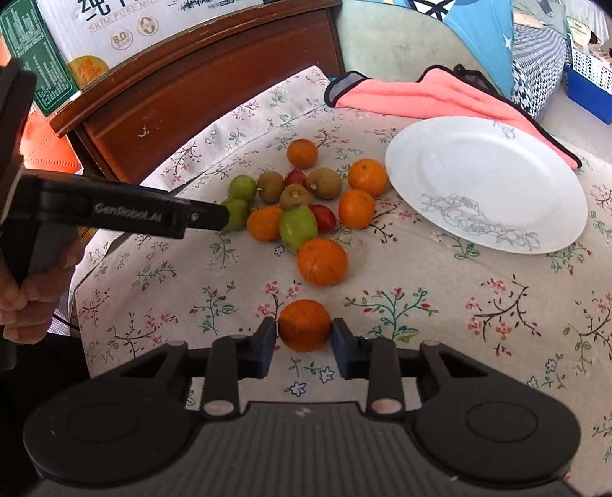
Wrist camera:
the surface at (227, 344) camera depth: 9 cm
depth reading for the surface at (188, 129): 34 cm
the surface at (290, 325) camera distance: 13 cm
